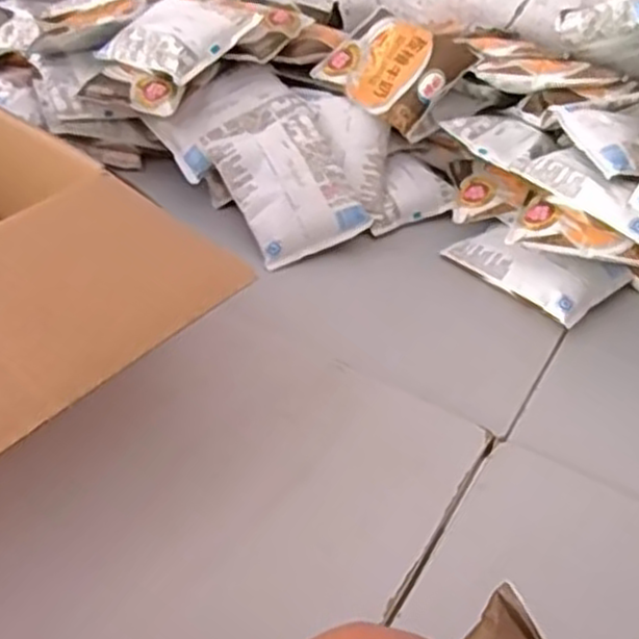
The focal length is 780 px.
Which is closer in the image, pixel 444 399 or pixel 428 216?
pixel 444 399

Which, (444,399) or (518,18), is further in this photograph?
(518,18)

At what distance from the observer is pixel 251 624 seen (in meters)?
0.410

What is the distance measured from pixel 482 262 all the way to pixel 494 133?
0.403ft

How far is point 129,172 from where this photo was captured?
2.396 feet

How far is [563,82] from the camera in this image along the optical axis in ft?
2.131

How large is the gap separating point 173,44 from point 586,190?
35.9 cm

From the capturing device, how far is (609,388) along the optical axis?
55.0 cm

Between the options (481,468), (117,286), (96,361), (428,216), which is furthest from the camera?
(428,216)

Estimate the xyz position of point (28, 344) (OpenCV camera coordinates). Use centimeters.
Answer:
(-14.5, 1.3, 40.1)

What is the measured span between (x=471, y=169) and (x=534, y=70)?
0.100m

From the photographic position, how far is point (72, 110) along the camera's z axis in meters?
0.698

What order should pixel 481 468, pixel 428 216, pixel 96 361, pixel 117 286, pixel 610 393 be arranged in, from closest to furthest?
1. pixel 96 361
2. pixel 117 286
3. pixel 481 468
4. pixel 610 393
5. pixel 428 216

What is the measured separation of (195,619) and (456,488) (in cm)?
17.2

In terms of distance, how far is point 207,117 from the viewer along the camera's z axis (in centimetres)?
69.5

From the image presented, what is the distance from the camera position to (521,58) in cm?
67.5

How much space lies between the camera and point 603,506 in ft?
1.509

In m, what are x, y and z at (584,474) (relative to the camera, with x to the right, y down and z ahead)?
(0.170, 0.099, 0.486)

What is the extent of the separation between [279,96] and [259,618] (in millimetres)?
460

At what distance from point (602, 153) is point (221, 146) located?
31.2 centimetres

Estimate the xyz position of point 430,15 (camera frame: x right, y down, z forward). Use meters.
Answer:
(0.113, -0.308, 0.795)

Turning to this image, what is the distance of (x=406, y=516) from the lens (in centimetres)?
45.7

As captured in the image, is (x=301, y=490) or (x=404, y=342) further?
(x=404, y=342)
